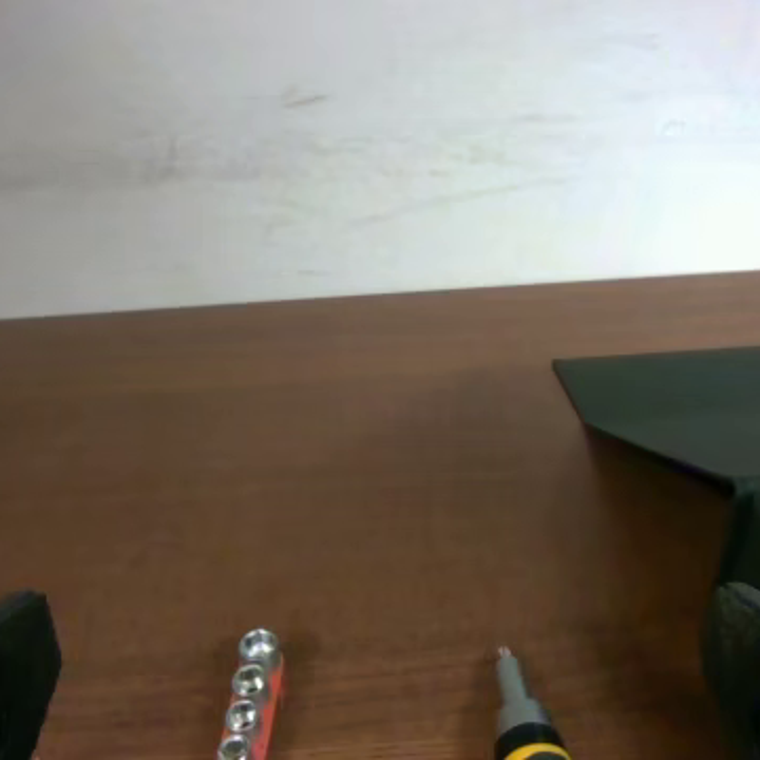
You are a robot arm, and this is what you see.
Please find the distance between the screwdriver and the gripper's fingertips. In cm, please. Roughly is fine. 18
